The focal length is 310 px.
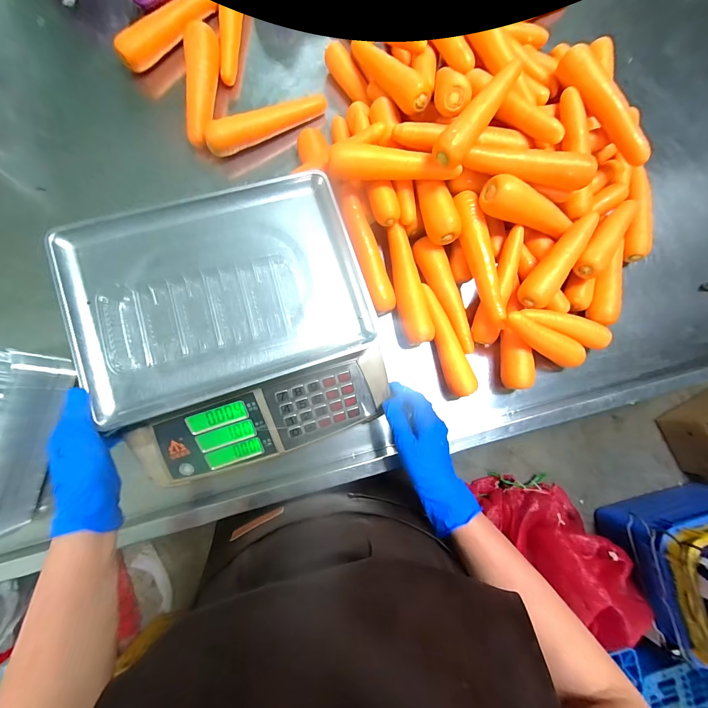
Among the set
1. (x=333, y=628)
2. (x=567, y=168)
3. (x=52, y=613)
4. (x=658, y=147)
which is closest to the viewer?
(x=333, y=628)

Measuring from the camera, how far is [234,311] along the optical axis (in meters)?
0.381

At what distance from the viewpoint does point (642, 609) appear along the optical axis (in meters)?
1.107

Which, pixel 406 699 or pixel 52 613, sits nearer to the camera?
pixel 406 699

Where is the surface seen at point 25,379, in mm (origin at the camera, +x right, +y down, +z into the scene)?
(-381, 30, 361)

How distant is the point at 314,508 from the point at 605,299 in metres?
0.565

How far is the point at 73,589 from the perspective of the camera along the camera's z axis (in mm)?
268

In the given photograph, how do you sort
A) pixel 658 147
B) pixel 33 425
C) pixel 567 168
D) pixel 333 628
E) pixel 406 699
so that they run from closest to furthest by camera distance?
pixel 406 699 → pixel 333 628 → pixel 33 425 → pixel 567 168 → pixel 658 147

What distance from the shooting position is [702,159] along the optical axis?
68.7 centimetres

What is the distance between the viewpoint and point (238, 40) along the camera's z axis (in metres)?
0.568

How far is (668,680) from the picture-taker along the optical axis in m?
1.226

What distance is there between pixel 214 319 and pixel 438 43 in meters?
0.597

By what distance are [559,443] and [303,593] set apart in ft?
4.721

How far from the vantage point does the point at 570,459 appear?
1331 mm

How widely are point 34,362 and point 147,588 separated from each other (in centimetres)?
119.6

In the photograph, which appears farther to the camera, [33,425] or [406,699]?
[33,425]

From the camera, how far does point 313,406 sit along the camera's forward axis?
0.421m

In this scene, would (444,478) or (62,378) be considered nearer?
(444,478)

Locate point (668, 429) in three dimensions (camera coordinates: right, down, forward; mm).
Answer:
(1423, 339, 1406)

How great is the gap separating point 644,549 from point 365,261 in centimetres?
145.7

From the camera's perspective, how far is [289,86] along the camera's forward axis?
591mm

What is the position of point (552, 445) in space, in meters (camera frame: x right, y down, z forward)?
(0.845, 0.388, 1.325)

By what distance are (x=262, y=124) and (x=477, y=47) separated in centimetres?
38.7
